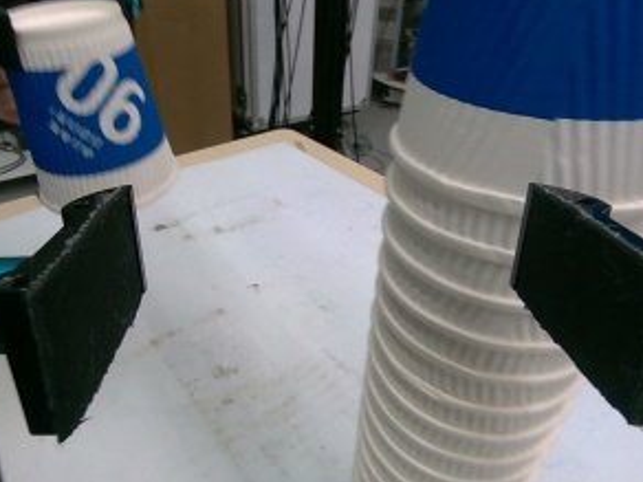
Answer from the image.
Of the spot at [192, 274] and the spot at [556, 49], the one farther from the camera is the spot at [192, 274].
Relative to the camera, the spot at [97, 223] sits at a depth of 3 inches.
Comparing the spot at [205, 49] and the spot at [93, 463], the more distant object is the spot at [205, 49].
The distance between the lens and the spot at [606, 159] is 4 inches.
